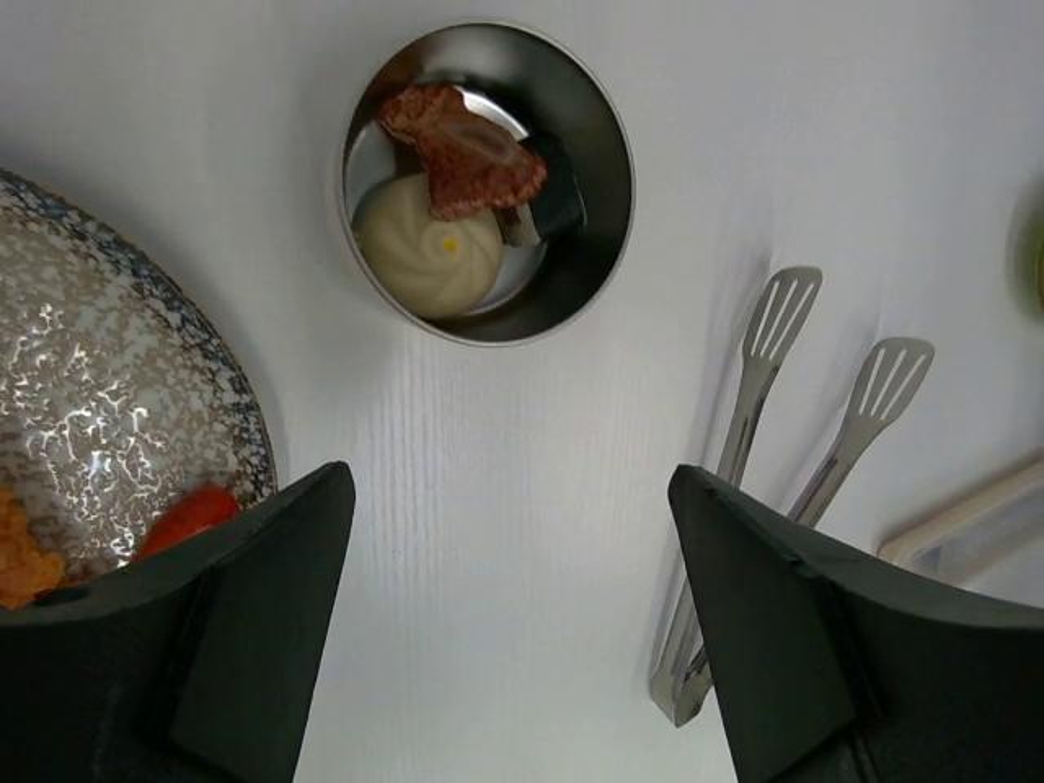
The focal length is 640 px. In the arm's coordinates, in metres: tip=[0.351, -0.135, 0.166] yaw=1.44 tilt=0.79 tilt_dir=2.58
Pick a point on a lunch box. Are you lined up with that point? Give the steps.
Lunch box: pixel (555, 278)
Going straight down, the gripper lands at: (388, 388)
Error right in the image ≈ 0.069 m
Error up in the image ≈ 0.049 m
Image right, in the arm's axes = (cos(yaw), sin(yaw)) = (cos(1.44), sin(1.44)) = (0.130, 0.991)
Image up, in the arm's axes = (-sin(yaw), cos(yaw)) = (-0.991, 0.130)
Move = error right × image right + error up × image up = 0.069 × (0.130, 0.991) + 0.049 × (-0.991, 0.130) = (-0.040, 0.075) m
New position = tip + move = (0.351, -0.135) + (-0.040, 0.075) = (0.311, -0.060) m
Distance to move = √((-0.040)² + 0.075²) = 0.085 m
Lined up (within 0.02 m)? 0.085 ≥ 0.02, so no
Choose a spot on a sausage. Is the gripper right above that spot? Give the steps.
Sausage: pixel (196, 514)
Going straight down, the gripper lands at: (388, 388)
Error right in the image ≈ -0.080 m
Error up in the image ≈ -0.041 m
Image right, in the arm's axes = (cos(yaw), sin(yaw)) = (cos(1.44), sin(1.44)) = (0.130, 0.991)
Image up, in the arm's axes = (-sin(yaw), cos(yaw)) = (-0.991, 0.130)
Move = error right × image right + error up × image up = -0.080 × (0.130, 0.991) + (-0.041) × (-0.991, 0.130) = (0.030, -0.085) m
New position = tip + move = (0.351, -0.135) + (0.030, -0.085) = (0.381, -0.220) m
Distance to move = √(0.030² + (-0.085)²) = 0.090 m
Lined up (within 0.02 m)? 0.090 ≥ 0.02, so no
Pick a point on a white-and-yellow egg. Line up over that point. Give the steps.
White-and-yellow egg: pixel (428, 248)
Going straight down, the gripper lands at: (388, 388)
Error right in the image ≈ 0.008 m
Error up in the image ≈ 0.060 m
Image right, in the arm's axes = (cos(yaw), sin(yaw)) = (cos(1.44), sin(1.44)) = (0.130, 0.991)
Image up, in the arm's axes = (-sin(yaw), cos(yaw)) = (-0.991, 0.130)
Move = error right × image right + error up × image up = 0.008 × (0.130, 0.991) + 0.060 × (-0.991, 0.130) = (-0.058, 0.016) m
New position = tip + move = (0.351, -0.135) + (-0.058, 0.016) = (0.293, -0.119) m
Distance to move = √((-0.058)² + 0.016²) = 0.060 m
Already lined up (within 0.02 m)? 0.060 ≥ 0.02, so no
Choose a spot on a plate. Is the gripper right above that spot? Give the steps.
Plate: pixel (115, 359)
Going straight down, the gripper lands at: (388, 388)
Error right in the image ≈ -0.106 m
Error up in the image ≈ 0.016 m
Image right, in the arm's axes = (cos(yaw), sin(yaw)) = (cos(1.44), sin(1.44)) = (0.130, 0.991)
Image up, in the arm's axes = (-sin(yaw), cos(yaw)) = (-0.991, 0.130)
Move = error right × image right + error up × image up = -0.106 × (0.130, 0.991) + 0.016 × (-0.991, 0.130) = (-0.030, -0.103) m
New position = tip + move = (0.351, -0.135) + (-0.030, -0.103) = (0.321, -0.238) m
Distance to move = √((-0.030)² + (-0.103)²) = 0.107 m
Lined up (within 0.02 m)? 0.107 ≥ 0.02, so no
